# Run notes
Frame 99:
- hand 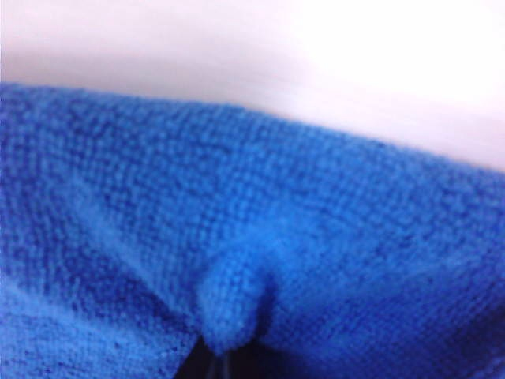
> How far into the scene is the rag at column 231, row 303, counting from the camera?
3.1 in.
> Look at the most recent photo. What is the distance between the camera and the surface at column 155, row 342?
3.6 in.
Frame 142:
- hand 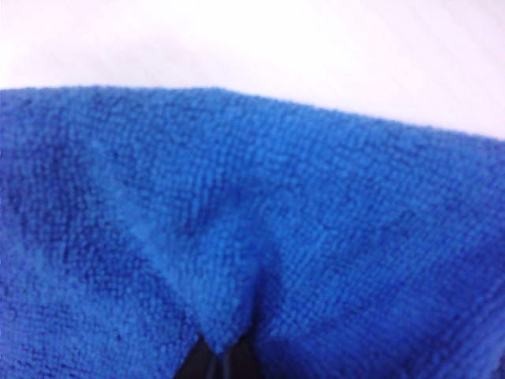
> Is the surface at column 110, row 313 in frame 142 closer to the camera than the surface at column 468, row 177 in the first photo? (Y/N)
N.
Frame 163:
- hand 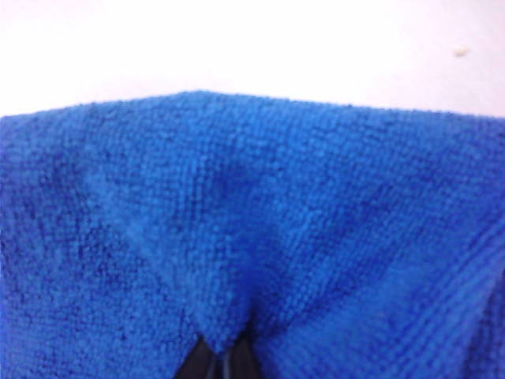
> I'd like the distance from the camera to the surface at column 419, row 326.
3.1 in.
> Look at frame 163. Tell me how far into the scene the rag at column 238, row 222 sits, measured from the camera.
3.3 in.
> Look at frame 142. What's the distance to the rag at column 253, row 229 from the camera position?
3.5 in.
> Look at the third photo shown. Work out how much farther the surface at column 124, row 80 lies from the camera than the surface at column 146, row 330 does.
0.8 in.
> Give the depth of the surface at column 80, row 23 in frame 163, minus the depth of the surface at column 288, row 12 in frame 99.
2.1 in.
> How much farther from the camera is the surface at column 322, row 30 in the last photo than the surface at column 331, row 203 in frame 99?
1.1 in.
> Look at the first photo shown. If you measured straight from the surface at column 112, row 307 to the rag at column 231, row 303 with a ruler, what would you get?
1.3 in.
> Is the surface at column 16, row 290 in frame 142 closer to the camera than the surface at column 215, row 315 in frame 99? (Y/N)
N.
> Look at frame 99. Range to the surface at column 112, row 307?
3.5 in.
